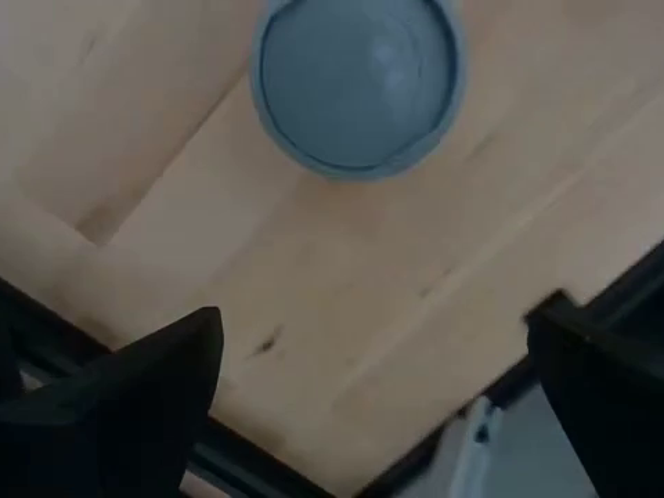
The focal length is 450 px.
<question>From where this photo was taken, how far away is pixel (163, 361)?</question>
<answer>Depth: 8 centimetres.</answer>
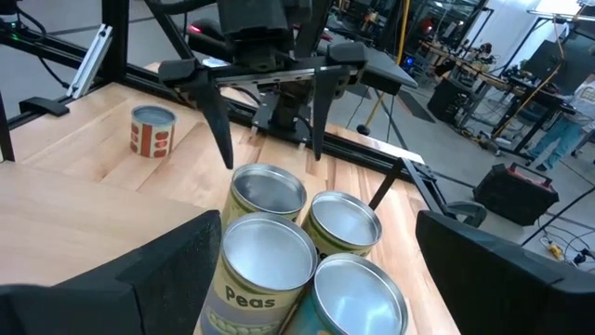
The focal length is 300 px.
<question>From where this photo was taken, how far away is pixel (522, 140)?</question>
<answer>Depth: 351 centimetres.</answer>
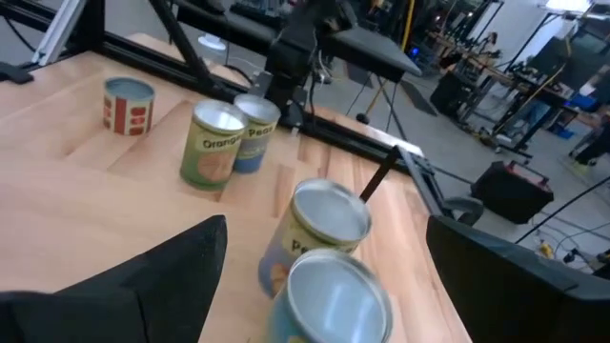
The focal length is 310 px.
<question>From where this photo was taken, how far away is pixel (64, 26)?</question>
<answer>Depth: 49 centimetres.</answer>
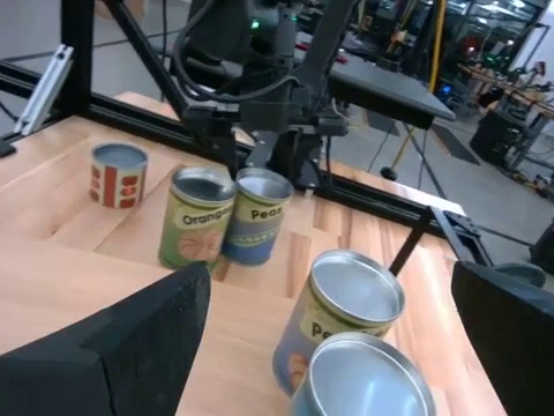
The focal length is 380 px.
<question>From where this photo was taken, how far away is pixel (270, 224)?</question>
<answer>Depth: 43 centimetres.</answer>
